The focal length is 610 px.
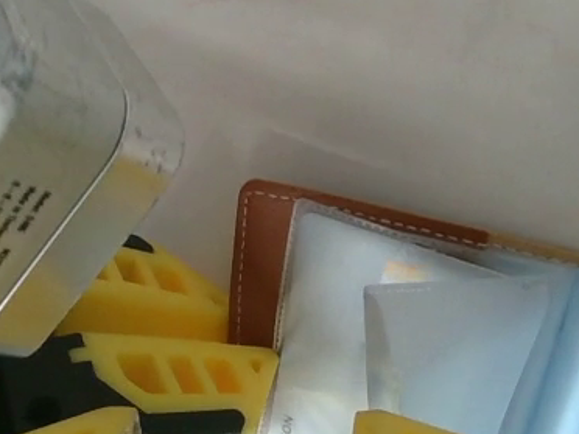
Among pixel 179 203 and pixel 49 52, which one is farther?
pixel 179 203

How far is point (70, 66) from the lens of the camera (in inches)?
2.54

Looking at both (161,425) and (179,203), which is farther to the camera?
(179,203)

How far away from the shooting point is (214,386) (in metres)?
0.13

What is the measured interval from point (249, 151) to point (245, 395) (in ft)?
0.21

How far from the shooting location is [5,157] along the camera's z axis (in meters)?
0.06

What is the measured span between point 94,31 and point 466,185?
0.304 feet

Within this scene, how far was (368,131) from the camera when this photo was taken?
0.15 metres

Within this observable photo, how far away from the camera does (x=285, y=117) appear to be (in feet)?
0.52

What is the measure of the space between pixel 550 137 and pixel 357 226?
1.81 inches

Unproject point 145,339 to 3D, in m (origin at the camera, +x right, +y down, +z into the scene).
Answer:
(-0.030, 0.026, 0.127)

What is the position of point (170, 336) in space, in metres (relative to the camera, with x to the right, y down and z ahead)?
(-0.029, 0.029, 0.148)

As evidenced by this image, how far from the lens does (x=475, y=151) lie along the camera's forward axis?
0.14 metres

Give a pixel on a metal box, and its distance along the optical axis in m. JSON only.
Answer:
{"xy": [8, 157], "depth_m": 0.062}

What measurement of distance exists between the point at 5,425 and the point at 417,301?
0.275 feet

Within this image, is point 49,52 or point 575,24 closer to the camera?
point 49,52

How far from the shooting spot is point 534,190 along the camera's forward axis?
5.33 inches

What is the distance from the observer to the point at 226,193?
17.1cm
